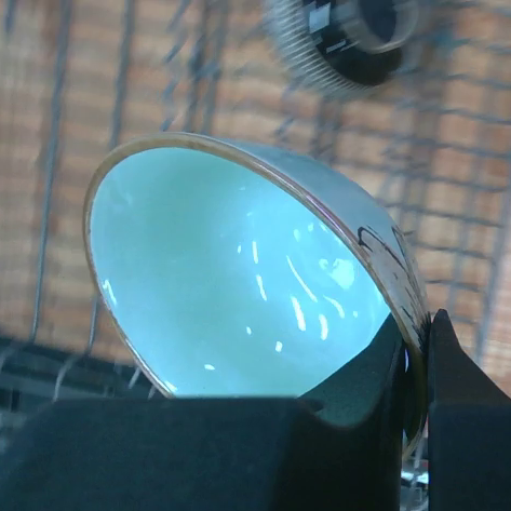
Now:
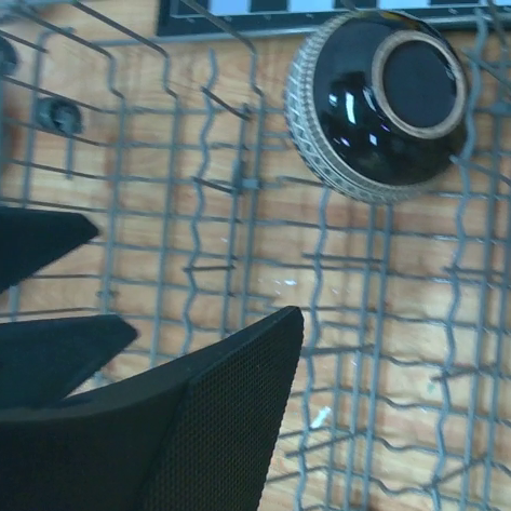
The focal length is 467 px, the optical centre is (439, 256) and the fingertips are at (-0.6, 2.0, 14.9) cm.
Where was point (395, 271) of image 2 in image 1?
[340, 158]
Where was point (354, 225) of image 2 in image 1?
[306, 117]
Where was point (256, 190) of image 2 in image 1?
[215, 77]
